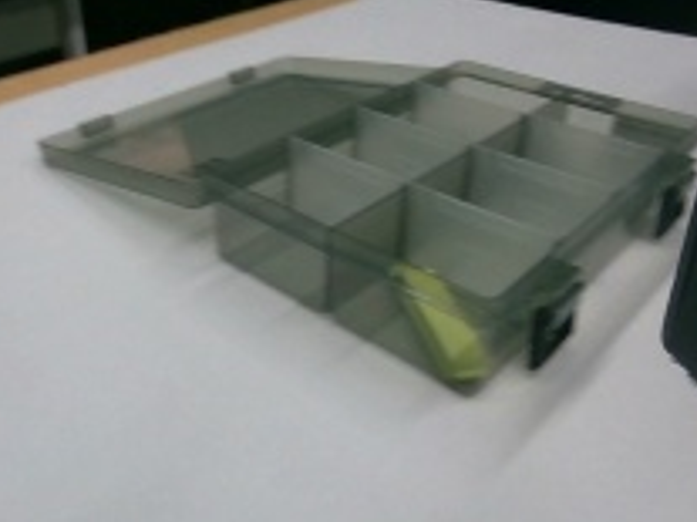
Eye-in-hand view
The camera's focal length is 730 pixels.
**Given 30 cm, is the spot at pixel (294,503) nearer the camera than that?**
yes

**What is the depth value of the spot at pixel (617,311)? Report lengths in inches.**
About 11.7 in.

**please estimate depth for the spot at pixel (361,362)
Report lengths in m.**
I'd estimate 0.262 m.

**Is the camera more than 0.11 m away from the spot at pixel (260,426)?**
yes

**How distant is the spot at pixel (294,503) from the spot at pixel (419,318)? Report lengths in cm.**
Straight line: 7.3 cm.

